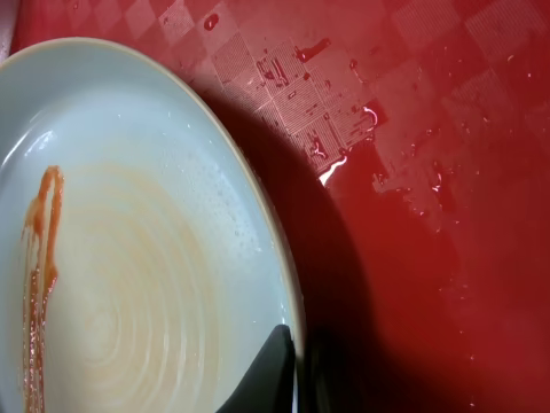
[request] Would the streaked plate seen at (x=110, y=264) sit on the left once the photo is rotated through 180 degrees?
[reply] No
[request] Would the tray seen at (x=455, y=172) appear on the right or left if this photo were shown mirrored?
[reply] Left
